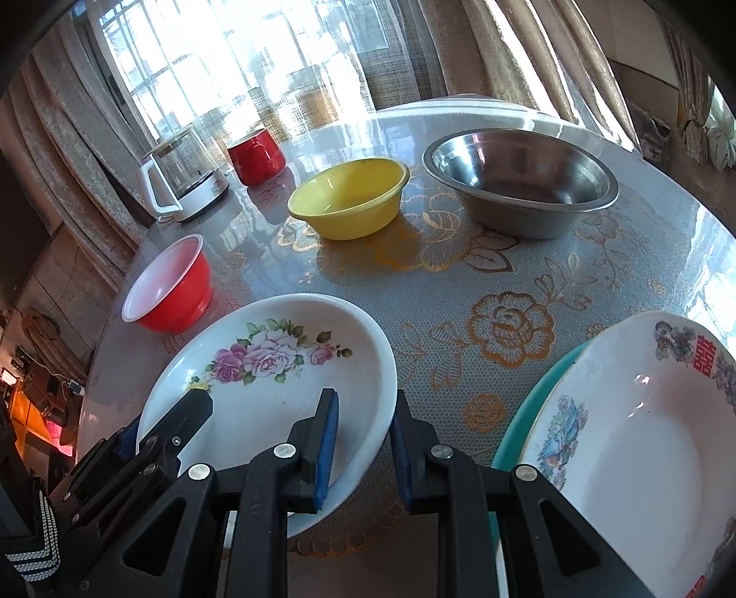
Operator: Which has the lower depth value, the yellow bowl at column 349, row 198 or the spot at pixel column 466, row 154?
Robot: spot at pixel column 466, row 154
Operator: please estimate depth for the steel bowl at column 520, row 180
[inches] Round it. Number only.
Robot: 8
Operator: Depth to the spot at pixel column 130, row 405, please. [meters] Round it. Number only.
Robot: 0.20
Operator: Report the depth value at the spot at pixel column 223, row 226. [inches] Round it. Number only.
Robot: 14
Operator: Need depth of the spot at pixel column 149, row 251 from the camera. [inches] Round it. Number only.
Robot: 17
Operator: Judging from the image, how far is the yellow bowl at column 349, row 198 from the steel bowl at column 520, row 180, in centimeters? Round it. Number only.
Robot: 18
